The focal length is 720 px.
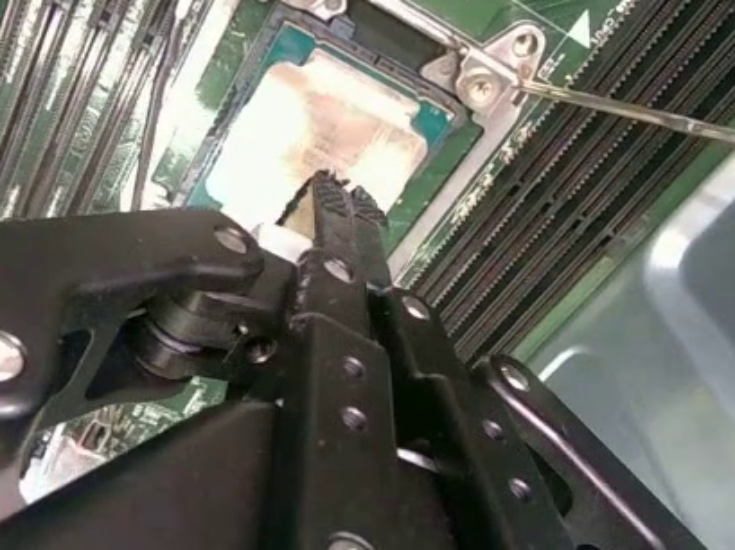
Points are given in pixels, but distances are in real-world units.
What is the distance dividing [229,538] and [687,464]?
0.130 m

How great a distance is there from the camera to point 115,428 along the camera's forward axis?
22.4cm

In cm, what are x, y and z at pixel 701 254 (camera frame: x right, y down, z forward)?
(8.3, -0.5, 18.9)

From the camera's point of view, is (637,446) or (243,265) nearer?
(243,265)

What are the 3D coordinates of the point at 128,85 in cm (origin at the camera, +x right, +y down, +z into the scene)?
(-5.5, -4.4, 16.0)

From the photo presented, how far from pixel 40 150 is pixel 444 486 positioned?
129mm

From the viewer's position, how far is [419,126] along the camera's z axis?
0.168 m

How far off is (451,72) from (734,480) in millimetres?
105

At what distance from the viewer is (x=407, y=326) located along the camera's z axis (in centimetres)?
12.2

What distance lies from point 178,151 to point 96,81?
25 mm

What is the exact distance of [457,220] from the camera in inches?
7.52

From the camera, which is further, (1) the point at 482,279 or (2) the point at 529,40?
(1) the point at 482,279

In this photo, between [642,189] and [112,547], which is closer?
[112,547]

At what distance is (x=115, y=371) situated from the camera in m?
0.101

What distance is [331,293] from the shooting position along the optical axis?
0.381 feet

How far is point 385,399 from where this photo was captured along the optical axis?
0.091 meters

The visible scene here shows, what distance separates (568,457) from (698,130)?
0.057m

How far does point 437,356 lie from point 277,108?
0.074 m

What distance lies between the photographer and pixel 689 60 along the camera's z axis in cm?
17.1

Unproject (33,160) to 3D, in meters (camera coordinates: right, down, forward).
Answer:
(-0.082, -0.028, 0.167)

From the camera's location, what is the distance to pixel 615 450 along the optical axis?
18.3 centimetres

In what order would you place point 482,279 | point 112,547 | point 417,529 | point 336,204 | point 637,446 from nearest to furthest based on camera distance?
point 112,547 < point 417,529 < point 336,204 < point 637,446 < point 482,279

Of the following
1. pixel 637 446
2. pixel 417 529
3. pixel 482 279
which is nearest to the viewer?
pixel 417 529
